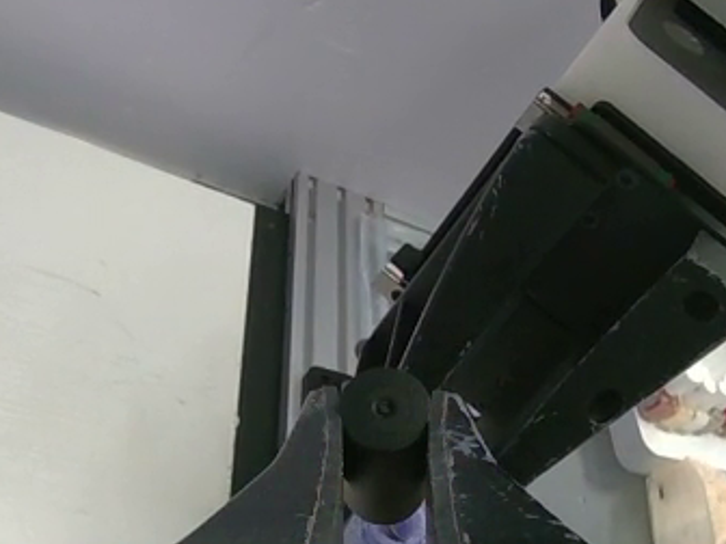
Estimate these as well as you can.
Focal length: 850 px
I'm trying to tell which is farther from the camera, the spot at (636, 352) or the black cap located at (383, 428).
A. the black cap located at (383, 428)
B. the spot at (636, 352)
B
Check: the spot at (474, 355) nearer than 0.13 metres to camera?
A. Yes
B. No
B
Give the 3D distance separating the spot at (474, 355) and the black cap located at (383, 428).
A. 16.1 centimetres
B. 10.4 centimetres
B
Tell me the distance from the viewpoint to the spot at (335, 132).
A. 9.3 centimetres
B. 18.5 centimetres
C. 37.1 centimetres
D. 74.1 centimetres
D
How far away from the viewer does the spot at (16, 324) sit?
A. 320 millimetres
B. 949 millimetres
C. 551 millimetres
C
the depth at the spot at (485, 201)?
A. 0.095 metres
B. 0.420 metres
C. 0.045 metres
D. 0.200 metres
D
